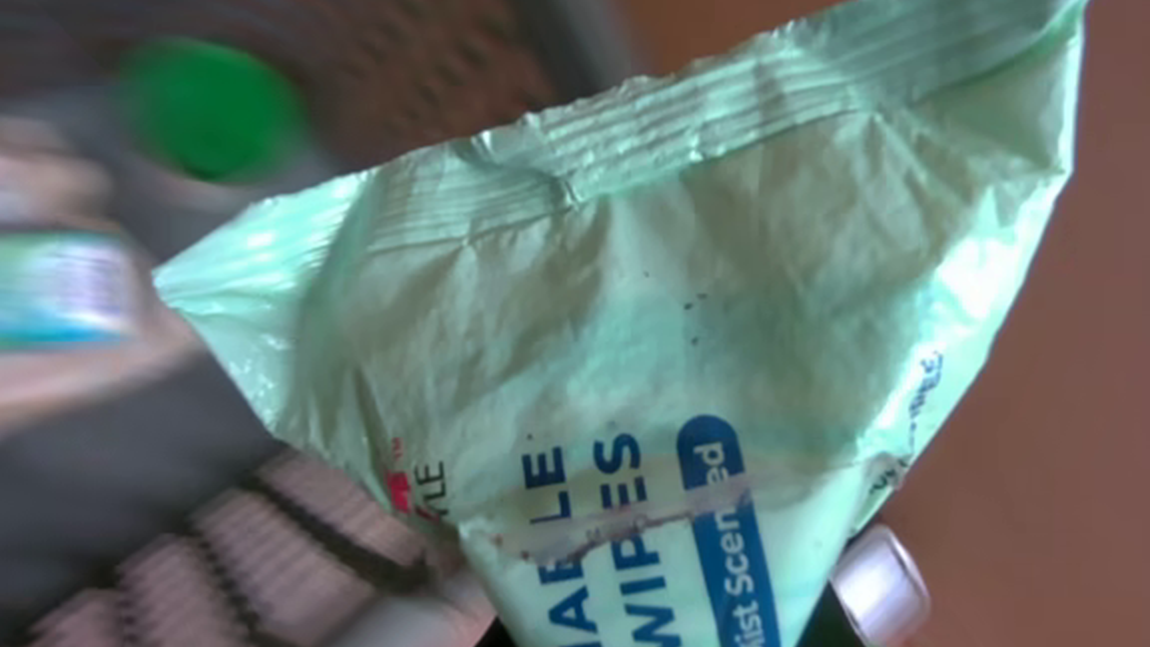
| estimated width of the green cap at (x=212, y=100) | 65 mm |
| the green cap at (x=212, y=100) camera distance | 312 mm |
